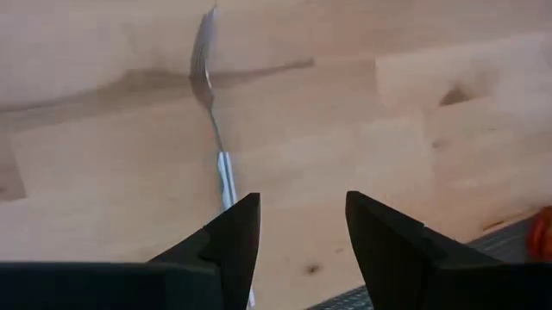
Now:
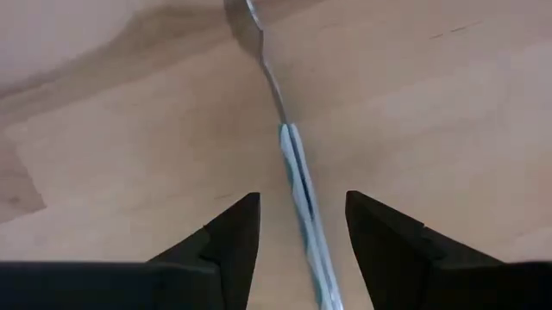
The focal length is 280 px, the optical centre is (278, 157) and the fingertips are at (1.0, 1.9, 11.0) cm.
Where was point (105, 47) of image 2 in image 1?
[97, 89]
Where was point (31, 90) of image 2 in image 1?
[30, 110]
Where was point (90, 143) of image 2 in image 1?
[74, 152]
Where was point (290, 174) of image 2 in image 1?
[221, 186]
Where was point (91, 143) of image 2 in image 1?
[75, 152]
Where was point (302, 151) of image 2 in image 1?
[231, 172]
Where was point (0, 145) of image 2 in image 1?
[0, 146]
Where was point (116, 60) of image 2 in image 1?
[105, 98]
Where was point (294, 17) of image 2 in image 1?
[234, 87]
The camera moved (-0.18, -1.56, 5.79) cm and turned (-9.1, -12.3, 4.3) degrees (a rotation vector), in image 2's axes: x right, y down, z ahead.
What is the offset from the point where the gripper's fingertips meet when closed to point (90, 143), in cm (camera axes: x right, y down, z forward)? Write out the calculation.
Same point in image 1: (74, 152)
Lens distortion: small
With the camera's turn undone = (74, 152) rotated by (9.1, 12.3, -4.3) degrees = (152, 122)
Parallax in x = 152 - 90 = 62 px
Pixels from centre = 152 - 278 = -126 px
Depth = (focal length * move right - pixels from centre * move ahead) / parallax = (280 * (-0.18) - (-126) * 5.79) / 62 = (-50.4 - (-729.54)) / 62 = 679.14 / 62 = 11.0 cm
Right of the camera = (x - centre x) * depth / focal length = (90 - 278) * 11.0 / 280 = -7.4 cm
Down from the camera = (y - centre y) * depth / focal length = (143 - 157) * 11.0 / 280 = -0.6 cm
Offset = (right, down, depth) - fingertips = (-7.4, -0.6, 11.0) - (1.0, 1.9, 11.0) = (-8.4, -2.5, 0.0) cm
If I closed now, would that point be between the fingertips? no
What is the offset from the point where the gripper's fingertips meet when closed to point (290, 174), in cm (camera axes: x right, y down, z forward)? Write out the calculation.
Same point in image 1: (221, 186)
Lens distortion: small
With the camera's turn undone = (221, 186) rotated by (9.1, 12.3, -4.3) degrees = (283, 143)
Parallax in y = 143 - 174 = -31 px
Pixels from centre = 143 - 157 = -14 px
Depth = (focal length * move down - pixels from centre * move ahead) / parallax = (280 * (-1.56) - (-14) * 5.79) / (-31) = (-436.8 - (-81.06)) / (-31) = -355.74 / (-31) = 11.5 cm
Right of the camera = (x - centre x) * depth / focal length = (290 - 278) * 11.5 / 280 = 0.5 cm
Down from the camera = (y - centre y) * depth / focal length = (174 - 157) * 11.5 / 280 = 0.7 cm
Offset = (right, down, depth) - fingertips = (0.5, 0.7, 11.5) - (1.0, 1.9, 11.0) = (-0.5, -1.2, 0.5) cm
If I closed now, would that point be between the fingertips? maybe
